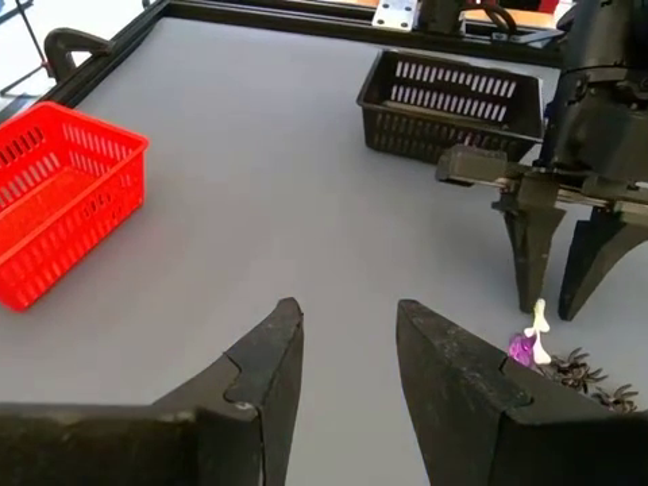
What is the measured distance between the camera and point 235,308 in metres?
0.290

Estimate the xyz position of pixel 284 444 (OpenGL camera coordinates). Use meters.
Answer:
(-0.007, -0.037, -0.078)

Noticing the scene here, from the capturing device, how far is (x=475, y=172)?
0.274m

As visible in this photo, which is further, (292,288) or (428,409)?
(292,288)

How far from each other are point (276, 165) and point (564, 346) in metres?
0.261

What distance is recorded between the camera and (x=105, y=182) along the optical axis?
285mm

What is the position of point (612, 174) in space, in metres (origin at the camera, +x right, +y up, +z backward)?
(0.143, 0.034, -0.226)

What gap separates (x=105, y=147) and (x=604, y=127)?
33.1 centimetres

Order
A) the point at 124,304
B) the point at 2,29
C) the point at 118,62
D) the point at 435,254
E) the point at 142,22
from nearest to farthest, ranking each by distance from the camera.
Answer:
the point at 124,304 < the point at 435,254 < the point at 118,62 < the point at 142,22 < the point at 2,29

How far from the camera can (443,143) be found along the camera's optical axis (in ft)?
1.252

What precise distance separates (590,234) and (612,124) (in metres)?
0.090

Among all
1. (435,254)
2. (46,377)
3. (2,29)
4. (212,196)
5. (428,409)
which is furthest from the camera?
(2,29)

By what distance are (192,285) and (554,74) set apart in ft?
1.588

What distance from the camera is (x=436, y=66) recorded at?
0.435m

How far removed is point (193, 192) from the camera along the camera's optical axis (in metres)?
0.359

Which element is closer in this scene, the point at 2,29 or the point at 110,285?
the point at 110,285

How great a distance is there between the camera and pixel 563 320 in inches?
11.94

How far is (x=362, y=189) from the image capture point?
376 millimetres

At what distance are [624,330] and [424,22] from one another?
429mm

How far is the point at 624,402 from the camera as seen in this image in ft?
0.869

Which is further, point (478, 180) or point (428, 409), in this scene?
point (478, 180)

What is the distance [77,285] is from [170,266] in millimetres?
64

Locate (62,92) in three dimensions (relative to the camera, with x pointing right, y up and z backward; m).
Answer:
(-0.262, 0.151, -0.420)
